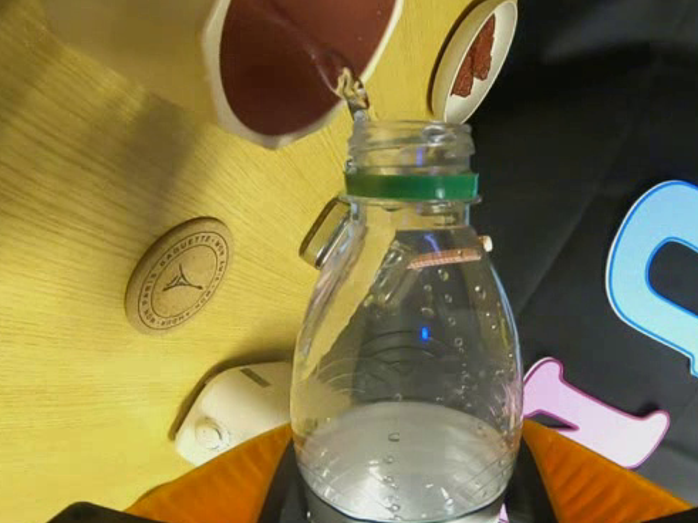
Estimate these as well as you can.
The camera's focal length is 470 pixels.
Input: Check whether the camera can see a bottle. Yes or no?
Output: yes
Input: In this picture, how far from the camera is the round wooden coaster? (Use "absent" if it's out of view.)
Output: approx. 27.9cm
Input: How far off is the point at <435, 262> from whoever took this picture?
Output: approx. 10.2cm
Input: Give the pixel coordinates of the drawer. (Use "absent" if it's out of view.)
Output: absent
